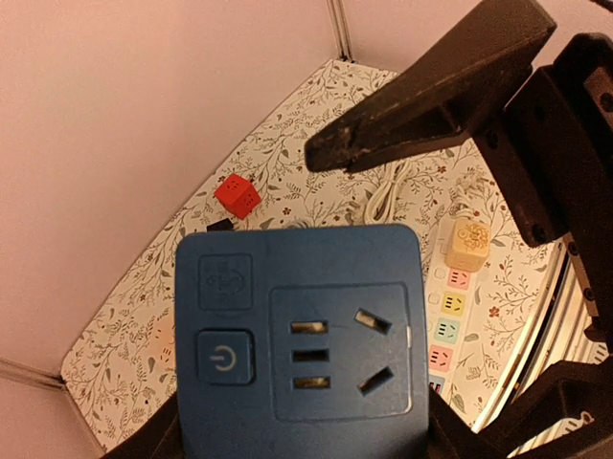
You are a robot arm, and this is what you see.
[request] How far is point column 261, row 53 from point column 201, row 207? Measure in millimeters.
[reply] About 381 mm.
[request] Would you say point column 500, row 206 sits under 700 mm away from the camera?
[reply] Yes
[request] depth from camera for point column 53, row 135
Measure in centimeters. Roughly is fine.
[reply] Maybe 41 cm.
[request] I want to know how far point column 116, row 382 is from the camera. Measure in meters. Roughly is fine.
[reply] Roughly 0.52 m.
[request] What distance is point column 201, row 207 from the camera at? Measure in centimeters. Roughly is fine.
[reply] 69 cm from the camera.
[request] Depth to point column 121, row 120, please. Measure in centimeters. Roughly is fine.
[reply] It's roughly 51 cm from the lens.
